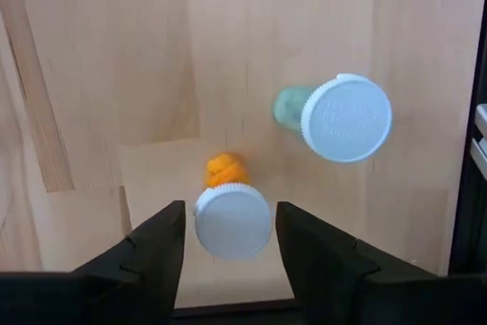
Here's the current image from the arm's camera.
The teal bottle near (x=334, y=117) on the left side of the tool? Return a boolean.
false
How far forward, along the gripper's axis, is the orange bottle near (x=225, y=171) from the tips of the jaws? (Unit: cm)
Approx. 4.4 centimeters.
